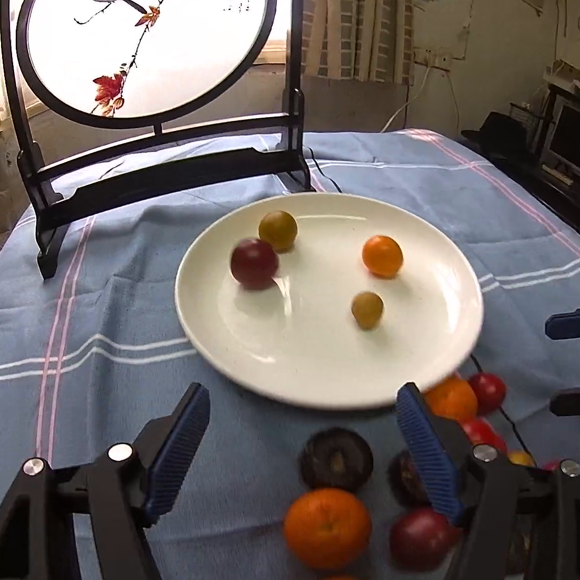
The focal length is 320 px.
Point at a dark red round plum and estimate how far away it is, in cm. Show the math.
Position in the image: (252, 258)
Edges: (244, 287), (262, 241)
Size in the image = √((262 − 244)² + (287 − 241)²) = 49 px
Real size ≈ 4.1 cm
Distance from the camera = focal length × real size / size in the image = 320 × 4.1 / 49 = 26.8 cm
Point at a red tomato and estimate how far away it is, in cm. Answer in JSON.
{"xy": [489, 389], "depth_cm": 19.1}
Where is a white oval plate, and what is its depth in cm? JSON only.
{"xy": [290, 341], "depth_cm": 24.0}
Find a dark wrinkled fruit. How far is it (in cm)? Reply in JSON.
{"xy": [337, 457], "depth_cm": 16.7}
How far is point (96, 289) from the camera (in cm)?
27.4
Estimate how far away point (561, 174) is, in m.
0.848
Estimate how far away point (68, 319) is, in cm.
24.4
